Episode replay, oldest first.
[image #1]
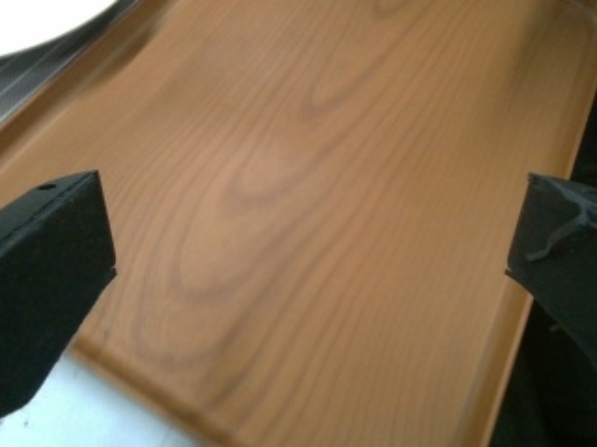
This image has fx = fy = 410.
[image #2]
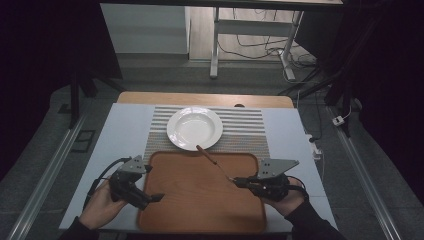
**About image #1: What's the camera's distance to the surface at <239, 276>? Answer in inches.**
7.5 inches

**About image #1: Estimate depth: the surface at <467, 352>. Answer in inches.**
7.5 inches

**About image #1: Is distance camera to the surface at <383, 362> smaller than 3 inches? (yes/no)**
No

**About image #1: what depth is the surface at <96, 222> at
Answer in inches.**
3.2 inches

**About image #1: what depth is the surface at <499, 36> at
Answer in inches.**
11.0 inches

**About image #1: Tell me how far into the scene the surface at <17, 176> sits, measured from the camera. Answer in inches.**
7.7 inches

